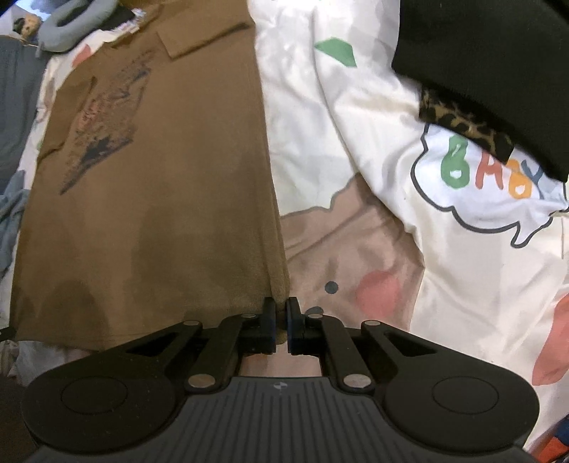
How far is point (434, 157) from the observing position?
7.11 inches

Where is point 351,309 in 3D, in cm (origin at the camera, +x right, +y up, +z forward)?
(5.3, -4.9, 19.3)

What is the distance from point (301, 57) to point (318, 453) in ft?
1.07

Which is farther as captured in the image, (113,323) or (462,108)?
(113,323)

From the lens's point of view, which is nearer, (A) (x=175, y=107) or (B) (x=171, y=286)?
(B) (x=171, y=286)

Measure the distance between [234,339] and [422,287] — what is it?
0.16 meters

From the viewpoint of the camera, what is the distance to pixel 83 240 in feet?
0.94

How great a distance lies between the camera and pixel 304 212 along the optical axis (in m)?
0.21

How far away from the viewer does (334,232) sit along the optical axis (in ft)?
0.68

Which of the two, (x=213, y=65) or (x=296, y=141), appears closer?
(x=296, y=141)

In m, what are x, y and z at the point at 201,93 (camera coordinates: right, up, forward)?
(-0.097, 0.180, 0.272)

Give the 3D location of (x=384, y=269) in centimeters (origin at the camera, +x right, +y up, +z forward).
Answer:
(7.8, -1.9, 19.1)

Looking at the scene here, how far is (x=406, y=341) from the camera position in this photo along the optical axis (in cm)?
7.6

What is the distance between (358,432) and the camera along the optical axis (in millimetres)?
40

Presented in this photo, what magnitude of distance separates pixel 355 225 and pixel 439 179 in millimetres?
81

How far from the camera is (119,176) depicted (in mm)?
286

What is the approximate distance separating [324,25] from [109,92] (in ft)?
1.28

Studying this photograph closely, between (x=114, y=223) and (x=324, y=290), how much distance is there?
0.25 metres

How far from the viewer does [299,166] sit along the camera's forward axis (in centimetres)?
22.2

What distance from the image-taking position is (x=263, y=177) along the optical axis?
8.89 inches

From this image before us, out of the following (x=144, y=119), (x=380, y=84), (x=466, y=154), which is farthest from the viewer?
(x=144, y=119)

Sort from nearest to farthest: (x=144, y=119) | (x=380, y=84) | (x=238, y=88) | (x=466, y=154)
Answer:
(x=466, y=154) → (x=380, y=84) → (x=238, y=88) → (x=144, y=119)

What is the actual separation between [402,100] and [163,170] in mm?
252
